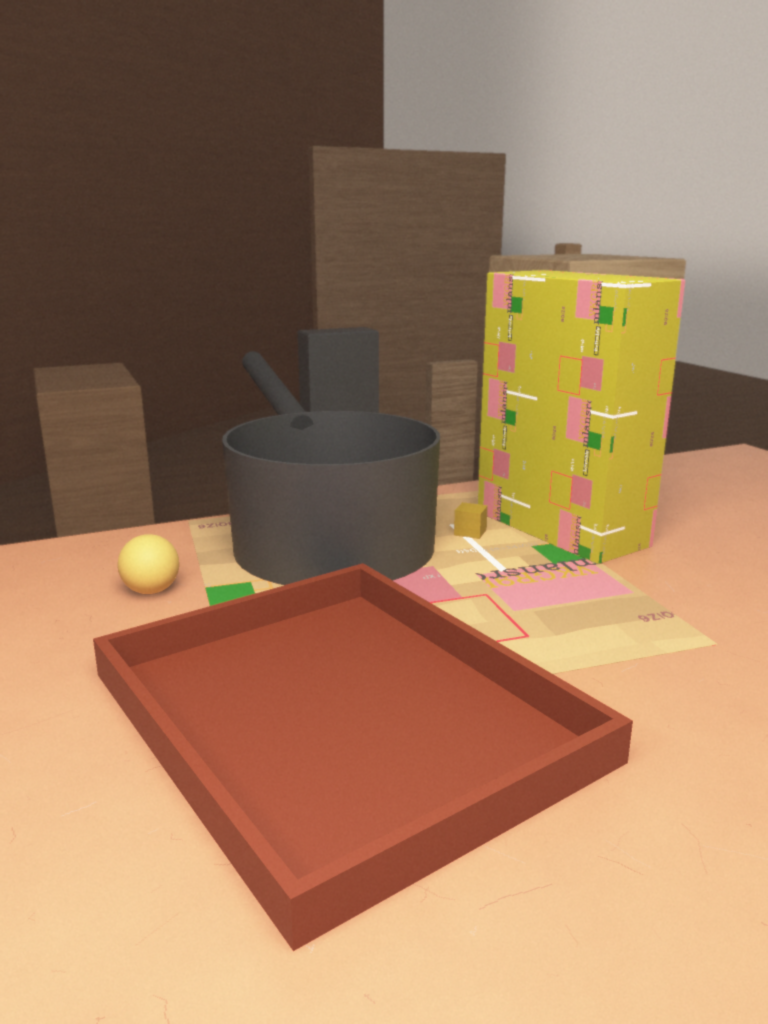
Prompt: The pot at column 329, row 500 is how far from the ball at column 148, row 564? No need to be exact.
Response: 5 in

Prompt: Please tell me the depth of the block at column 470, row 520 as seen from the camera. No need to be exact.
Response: 27 in

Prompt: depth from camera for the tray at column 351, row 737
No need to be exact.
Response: 16 in

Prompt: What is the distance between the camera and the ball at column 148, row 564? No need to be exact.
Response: 22 in

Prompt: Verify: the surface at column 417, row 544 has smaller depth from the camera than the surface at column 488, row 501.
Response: Yes

